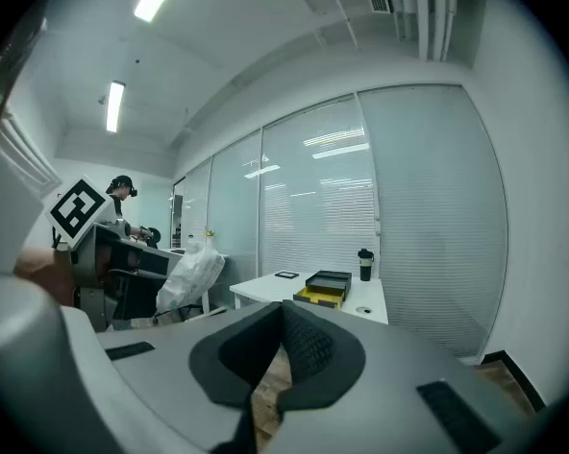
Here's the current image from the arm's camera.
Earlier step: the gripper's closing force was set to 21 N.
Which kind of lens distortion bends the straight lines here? Fisheye
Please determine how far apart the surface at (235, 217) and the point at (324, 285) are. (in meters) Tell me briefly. Straight line: 1.35 metres.
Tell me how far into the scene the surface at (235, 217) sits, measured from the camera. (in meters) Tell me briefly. I'd say 1.68 metres.
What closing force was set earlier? The closing force was set to 21 N.
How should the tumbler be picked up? Grip its sides, keep it upright
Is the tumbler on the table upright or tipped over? Standing upright
